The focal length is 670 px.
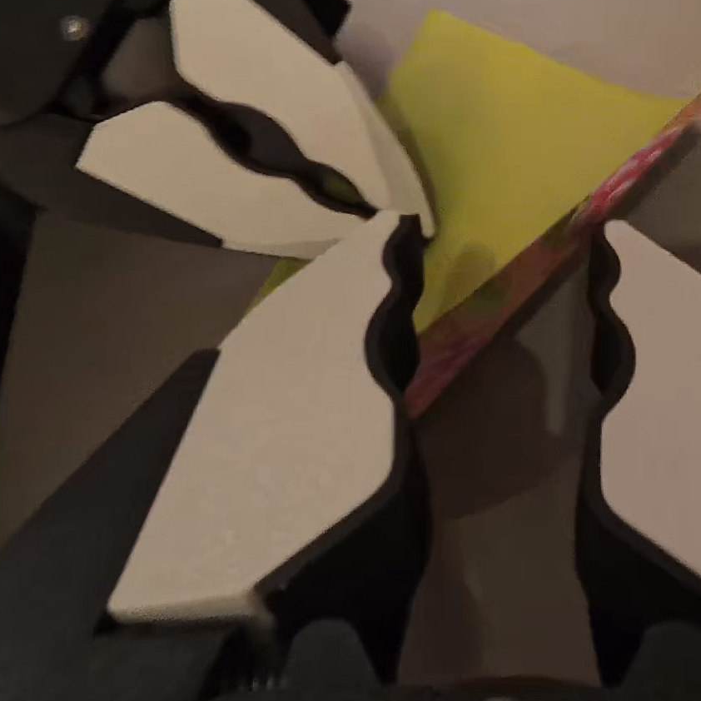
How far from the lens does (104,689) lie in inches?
2.56

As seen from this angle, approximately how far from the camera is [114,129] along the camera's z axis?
18.9 centimetres

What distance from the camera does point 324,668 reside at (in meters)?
0.06

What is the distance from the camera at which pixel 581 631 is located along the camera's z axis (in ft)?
0.51

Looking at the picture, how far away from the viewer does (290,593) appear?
69mm

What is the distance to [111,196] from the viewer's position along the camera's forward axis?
0.20 meters

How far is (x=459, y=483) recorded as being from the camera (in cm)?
18.5
